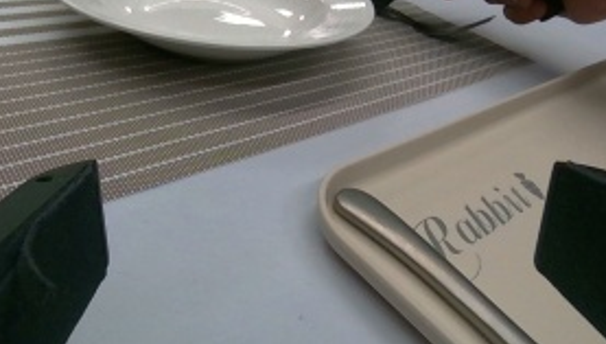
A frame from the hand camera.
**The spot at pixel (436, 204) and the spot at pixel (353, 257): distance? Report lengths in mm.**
About 65 mm

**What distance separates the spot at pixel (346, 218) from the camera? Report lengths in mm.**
About 196 mm

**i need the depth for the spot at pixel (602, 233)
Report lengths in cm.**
About 9.1 cm

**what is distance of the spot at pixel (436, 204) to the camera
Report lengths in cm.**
About 21.9 cm

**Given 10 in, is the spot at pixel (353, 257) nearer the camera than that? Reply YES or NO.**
YES

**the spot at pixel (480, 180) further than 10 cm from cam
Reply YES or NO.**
YES

